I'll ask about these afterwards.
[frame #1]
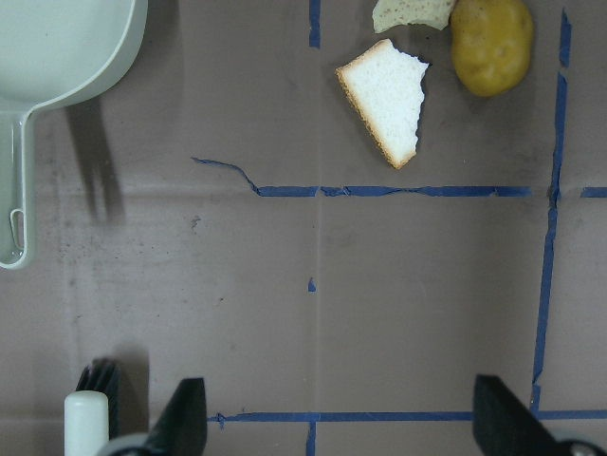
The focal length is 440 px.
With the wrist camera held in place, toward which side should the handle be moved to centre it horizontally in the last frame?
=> Right.
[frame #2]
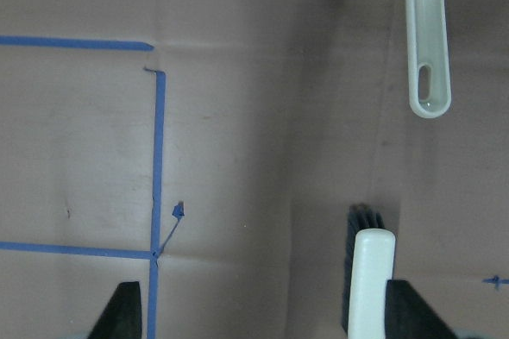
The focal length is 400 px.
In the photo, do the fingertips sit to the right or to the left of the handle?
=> Left.
